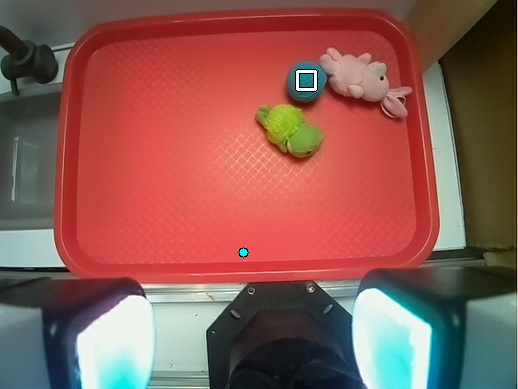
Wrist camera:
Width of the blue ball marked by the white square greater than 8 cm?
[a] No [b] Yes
a
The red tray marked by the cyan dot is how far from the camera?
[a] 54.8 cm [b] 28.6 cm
b
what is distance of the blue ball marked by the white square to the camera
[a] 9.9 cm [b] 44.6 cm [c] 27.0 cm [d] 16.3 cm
c
